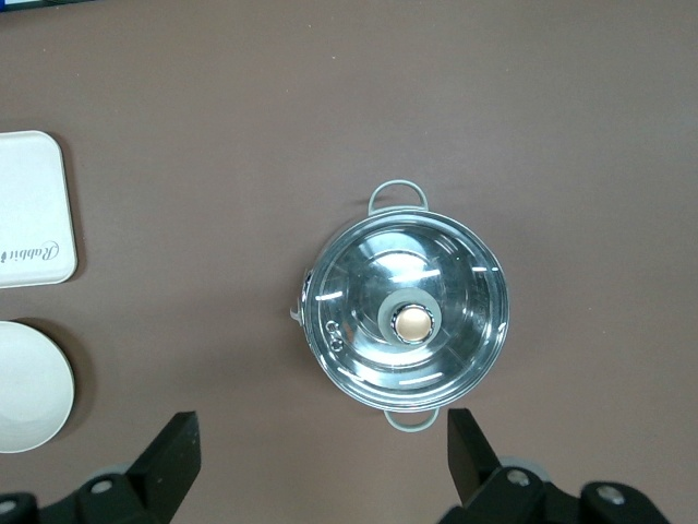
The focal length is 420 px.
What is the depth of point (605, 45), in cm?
59.1
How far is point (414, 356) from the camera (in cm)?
56.9
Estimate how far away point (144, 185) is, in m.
0.61
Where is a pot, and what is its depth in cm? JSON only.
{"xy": [404, 311], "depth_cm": 44.9}
